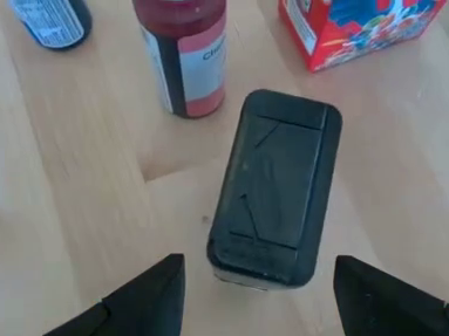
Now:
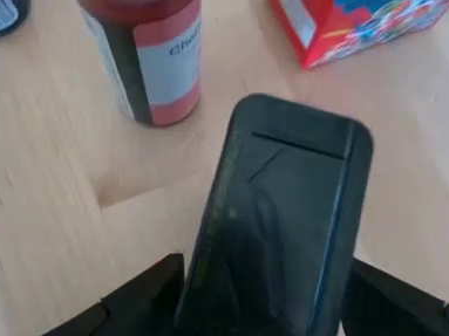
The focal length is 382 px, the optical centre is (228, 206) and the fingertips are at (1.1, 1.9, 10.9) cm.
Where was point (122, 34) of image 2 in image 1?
[169, 44]
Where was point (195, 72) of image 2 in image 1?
[220, 74]
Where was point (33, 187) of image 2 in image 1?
[93, 166]
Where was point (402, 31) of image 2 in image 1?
[392, 40]
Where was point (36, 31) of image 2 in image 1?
[97, 46]
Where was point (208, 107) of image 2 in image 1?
[229, 105]
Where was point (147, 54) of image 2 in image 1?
[186, 58]
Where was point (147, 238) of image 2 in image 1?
[182, 205]
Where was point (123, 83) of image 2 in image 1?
[167, 82]
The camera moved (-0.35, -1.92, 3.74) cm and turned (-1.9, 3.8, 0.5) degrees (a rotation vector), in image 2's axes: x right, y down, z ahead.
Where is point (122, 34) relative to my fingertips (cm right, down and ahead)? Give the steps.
Same point in image 1: (169, 44)
Lens distortion: small, but the point shifts too little to triangulate reliably
Estimated depth ≈ 10.0 cm
Right of the camera = (x − centre x) × depth / focal length = (122 − 228) × 10.0 / 382 = -2.8 cm
Down from the camera = (y − centre y) × depth / focal length = (34 − 206) × 10.0 / 382 = -4.5 cm
Offset = (right, down, depth) − fingertips = (-2.8, -4.5, 10.0) − (1.1, 1.9, 10.9) = (-3.9, -6.4, -0.9) cm
Between the fingers? no
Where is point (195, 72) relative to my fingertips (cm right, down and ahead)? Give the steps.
Same point in image 1: (220, 74)
Lens distortion: small
With the camera's turn undone = (220, 74) rotated by (1.9, -3.8, -0.5) degrees = (193, 59)
Parallax in y = 59 − 72 = -13 px
Pixels from centre = 59 − 206 = -147 px
Depth = (focal length × move down − pixels from centre × move ahead) / parallax = (382 × (-1.92) − (-147) × 3.74) / (-13) = (-733.44 − (-549.78)) / (-13) = -183.66 / (-13) = 14.1 cm
Right of the camera = (x − centre x) × depth / focal length = (195 − 228) × 14.1 / 382 = -1.2 cm
Down from the camera = (y − centre y) × depth / focal length = (72 − 206) × 14.1 / 382 = -4.9 cm
Offset = (right, down, depth) − fingertips = (-1.2, -4.9, 14.1) − (1.1, 1.9, 10.9) = (-2.3, -6.8, 3.2) cm
Between the fingers? no
